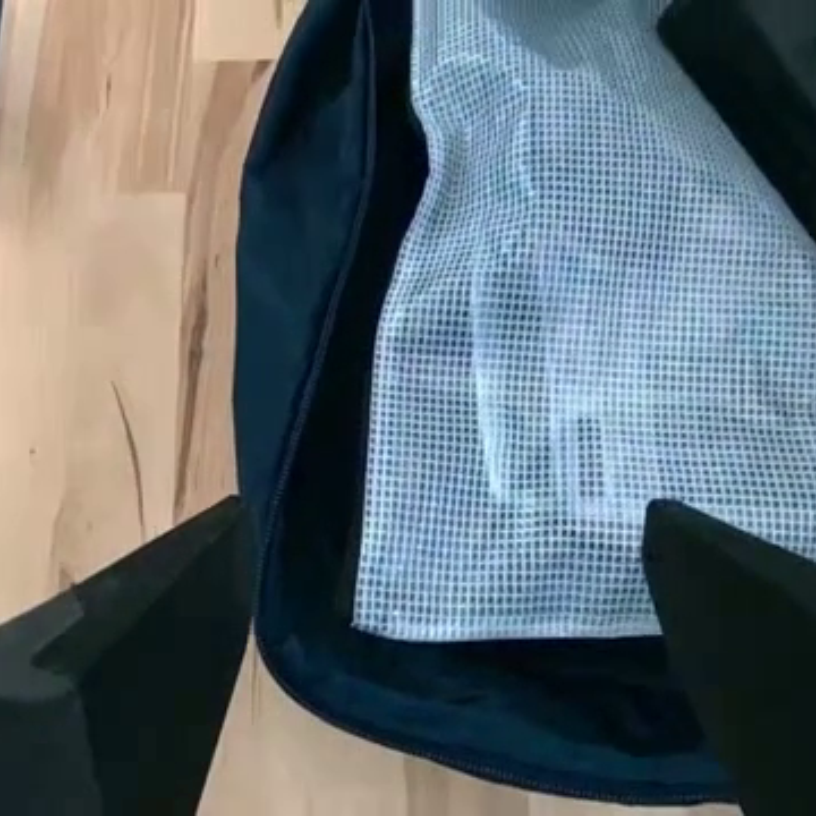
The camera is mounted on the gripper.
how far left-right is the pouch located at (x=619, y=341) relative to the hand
64 millimeters to the right

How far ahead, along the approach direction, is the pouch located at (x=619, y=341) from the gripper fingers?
137 millimeters

